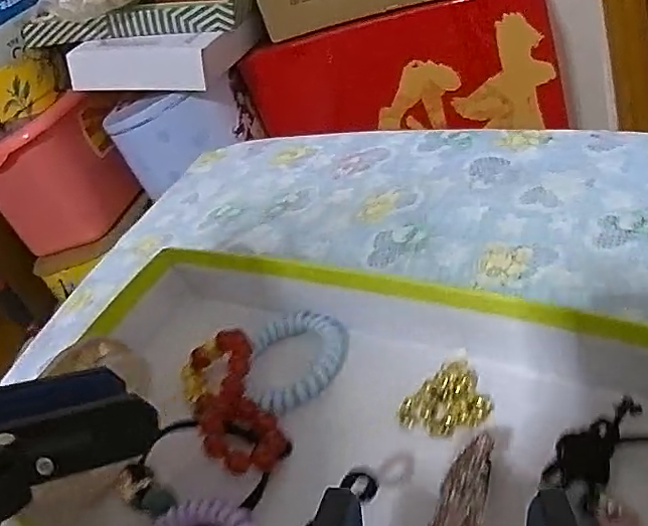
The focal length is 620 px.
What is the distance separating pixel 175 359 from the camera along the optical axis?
30.0 cm

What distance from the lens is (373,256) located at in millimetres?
302

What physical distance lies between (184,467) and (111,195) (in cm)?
72.8

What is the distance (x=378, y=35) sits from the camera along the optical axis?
0.731 meters

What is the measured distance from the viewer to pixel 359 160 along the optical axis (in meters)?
0.384

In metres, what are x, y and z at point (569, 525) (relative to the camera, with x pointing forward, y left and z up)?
(0.093, -0.041, -0.045)

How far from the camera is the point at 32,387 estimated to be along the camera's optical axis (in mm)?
184

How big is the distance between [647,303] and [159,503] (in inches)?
8.06

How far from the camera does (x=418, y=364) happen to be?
9.22 inches

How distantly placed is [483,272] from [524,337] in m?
0.065

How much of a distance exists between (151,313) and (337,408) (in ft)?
0.434

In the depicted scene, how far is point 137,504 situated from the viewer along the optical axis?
22.4 centimetres

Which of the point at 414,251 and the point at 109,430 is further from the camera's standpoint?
the point at 414,251

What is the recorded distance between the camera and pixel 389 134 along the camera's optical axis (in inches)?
15.56

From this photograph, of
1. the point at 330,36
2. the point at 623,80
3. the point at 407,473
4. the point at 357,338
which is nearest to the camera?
the point at 407,473

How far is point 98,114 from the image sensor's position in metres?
0.845

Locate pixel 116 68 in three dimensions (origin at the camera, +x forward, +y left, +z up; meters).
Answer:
(0.734, 0.270, 0.250)

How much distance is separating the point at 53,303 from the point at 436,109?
2.205ft

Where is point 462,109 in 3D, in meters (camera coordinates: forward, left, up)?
(0.780, -0.174, 0.204)

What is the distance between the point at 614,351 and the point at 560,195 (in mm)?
124

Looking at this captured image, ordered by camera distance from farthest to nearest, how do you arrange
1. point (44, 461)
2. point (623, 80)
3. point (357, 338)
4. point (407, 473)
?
point (623, 80)
point (357, 338)
point (407, 473)
point (44, 461)

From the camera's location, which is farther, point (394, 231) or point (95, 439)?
point (394, 231)

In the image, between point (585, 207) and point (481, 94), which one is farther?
point (481, 94)
